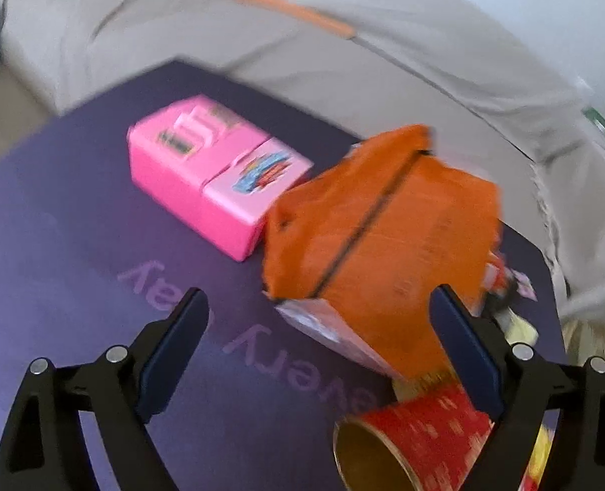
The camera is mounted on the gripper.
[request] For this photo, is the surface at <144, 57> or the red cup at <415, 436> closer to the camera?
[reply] the red cup at <415, 436>
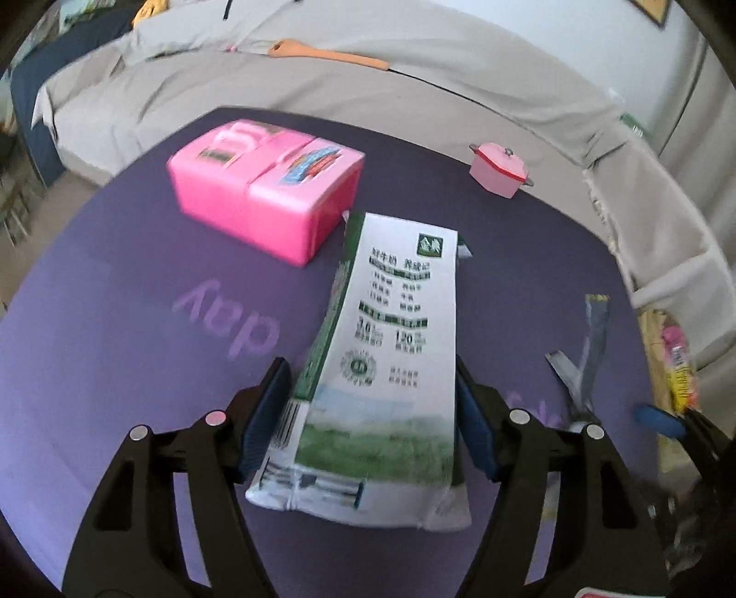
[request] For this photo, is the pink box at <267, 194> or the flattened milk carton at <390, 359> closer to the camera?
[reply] the flattened milk carton
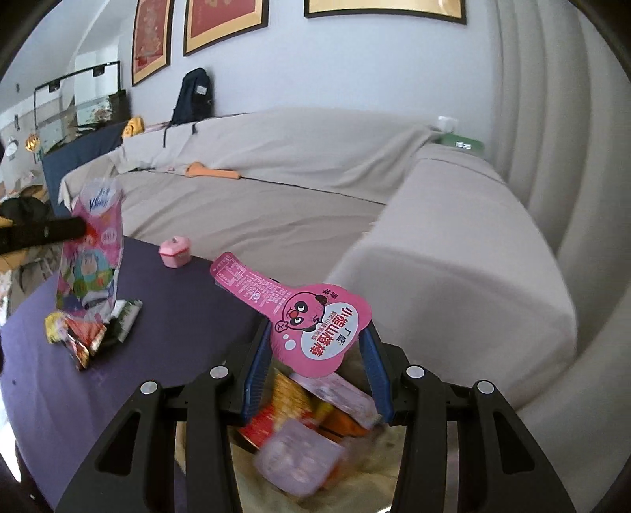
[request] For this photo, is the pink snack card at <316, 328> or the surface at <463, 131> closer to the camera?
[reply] the pink snack card at <316, 328>
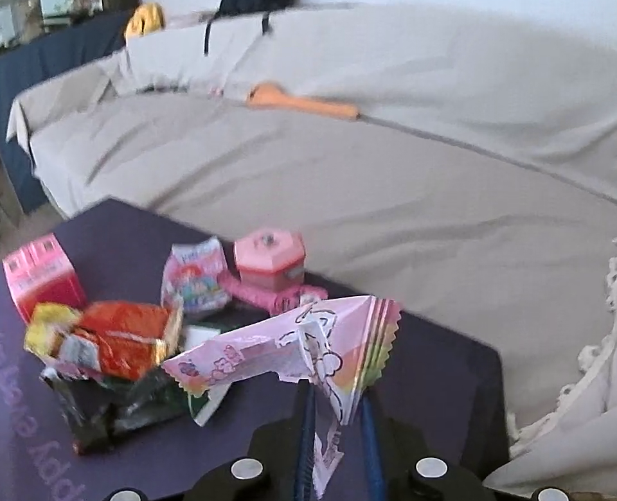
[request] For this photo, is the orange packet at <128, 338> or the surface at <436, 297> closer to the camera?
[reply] the orange packet at <128, 338>
